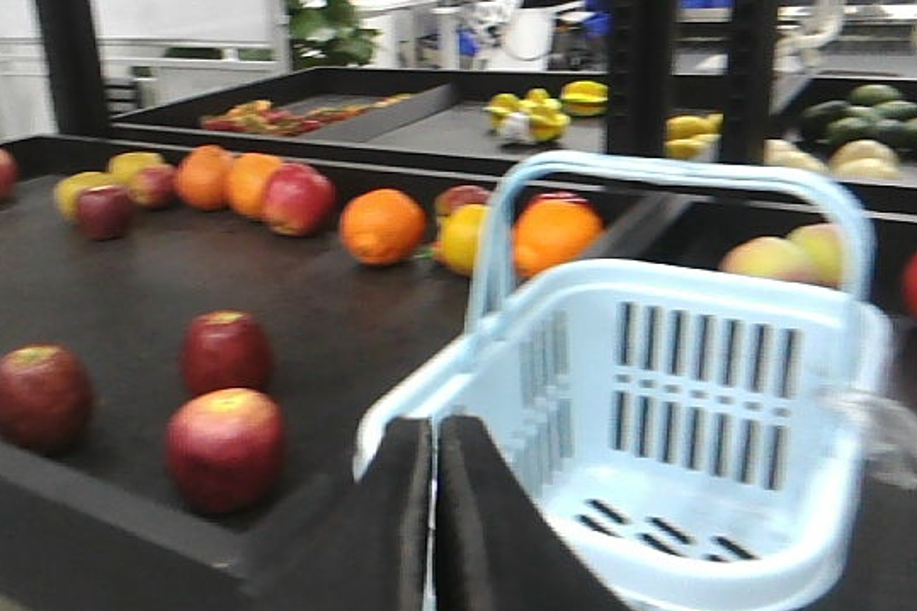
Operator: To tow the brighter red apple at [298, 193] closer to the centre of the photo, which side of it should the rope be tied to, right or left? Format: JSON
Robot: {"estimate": "right"}
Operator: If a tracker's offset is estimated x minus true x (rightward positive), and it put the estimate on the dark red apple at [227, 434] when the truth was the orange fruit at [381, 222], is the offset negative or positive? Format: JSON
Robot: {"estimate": "negative"}
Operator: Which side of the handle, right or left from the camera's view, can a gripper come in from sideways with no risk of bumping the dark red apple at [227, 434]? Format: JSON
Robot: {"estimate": "right"}
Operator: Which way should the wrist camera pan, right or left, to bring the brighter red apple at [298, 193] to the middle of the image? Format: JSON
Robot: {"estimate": "left"}
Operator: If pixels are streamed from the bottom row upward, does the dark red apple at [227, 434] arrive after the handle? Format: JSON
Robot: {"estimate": "no"}
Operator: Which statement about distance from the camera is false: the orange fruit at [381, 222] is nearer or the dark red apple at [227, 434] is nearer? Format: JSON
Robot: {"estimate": "the orange fruit is nearer"}
